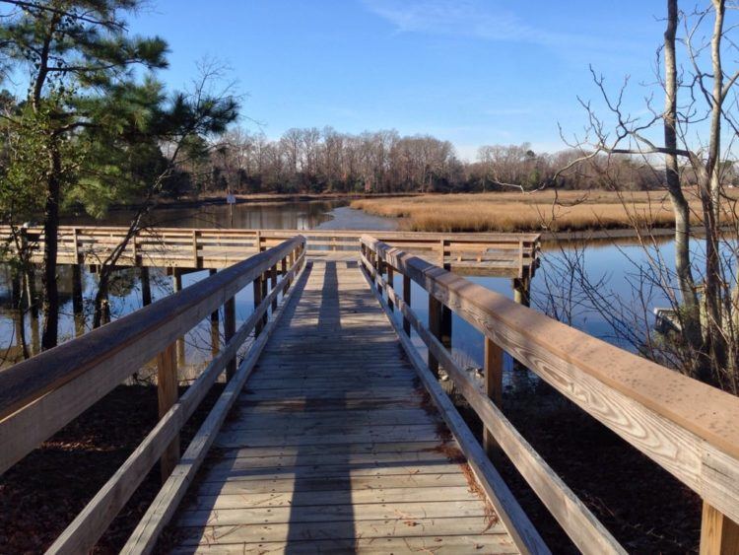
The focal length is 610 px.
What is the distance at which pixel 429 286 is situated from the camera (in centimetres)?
394

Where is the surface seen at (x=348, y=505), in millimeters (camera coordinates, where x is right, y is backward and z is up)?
(-90, -2578, -964)

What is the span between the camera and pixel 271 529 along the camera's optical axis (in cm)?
238

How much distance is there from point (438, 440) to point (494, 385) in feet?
2.67

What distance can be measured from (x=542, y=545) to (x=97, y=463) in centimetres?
426

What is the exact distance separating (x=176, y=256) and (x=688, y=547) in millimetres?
17303

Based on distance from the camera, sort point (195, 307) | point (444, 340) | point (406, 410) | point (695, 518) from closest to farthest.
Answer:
point (195, 307) → point (406, 410) → point (695, 518) → point (444, 340)

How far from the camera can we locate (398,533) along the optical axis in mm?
2350

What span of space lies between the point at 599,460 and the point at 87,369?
5.26 m

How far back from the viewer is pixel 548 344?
1.85 metres

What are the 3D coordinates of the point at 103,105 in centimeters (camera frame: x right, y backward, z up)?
(-349, -799, 225)

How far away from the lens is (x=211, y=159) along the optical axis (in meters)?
9.42

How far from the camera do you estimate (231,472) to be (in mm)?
2906

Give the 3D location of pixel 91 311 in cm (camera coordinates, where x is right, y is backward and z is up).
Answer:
(-496, -1084, -60)

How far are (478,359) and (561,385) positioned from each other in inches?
439

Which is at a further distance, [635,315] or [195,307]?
[635,315]

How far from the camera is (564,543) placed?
4270 mm

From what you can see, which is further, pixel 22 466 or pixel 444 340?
pixel 444 340

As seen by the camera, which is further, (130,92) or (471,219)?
(471,219)

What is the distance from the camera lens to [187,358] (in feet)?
43.5

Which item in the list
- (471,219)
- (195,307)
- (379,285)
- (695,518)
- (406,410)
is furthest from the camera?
(471,219)

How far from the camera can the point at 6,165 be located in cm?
762

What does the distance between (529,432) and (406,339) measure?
7.15 feet
